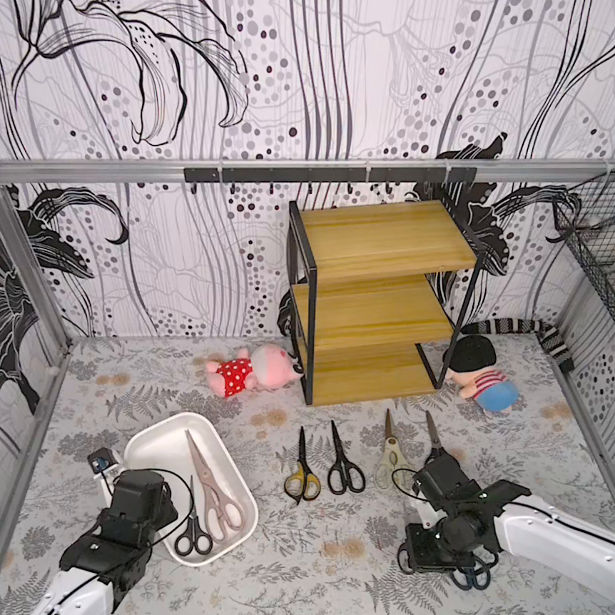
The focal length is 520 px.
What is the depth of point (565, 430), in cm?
107.2
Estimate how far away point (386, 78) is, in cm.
84.4
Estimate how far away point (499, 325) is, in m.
1.232
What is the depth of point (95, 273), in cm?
113.3
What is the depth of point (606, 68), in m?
0.830
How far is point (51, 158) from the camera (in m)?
0.931
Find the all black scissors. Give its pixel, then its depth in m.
(344, 474), 1.001 m
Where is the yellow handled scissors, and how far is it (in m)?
(305, 485), 0.980 m
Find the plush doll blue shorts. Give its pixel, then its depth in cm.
(471, 359), 108.8 cm
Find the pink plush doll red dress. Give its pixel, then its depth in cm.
(267, 366), 109.6 cm
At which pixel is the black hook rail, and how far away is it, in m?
(190, 175), 0.925 m
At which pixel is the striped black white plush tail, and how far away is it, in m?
(553, 339), 1.228 m
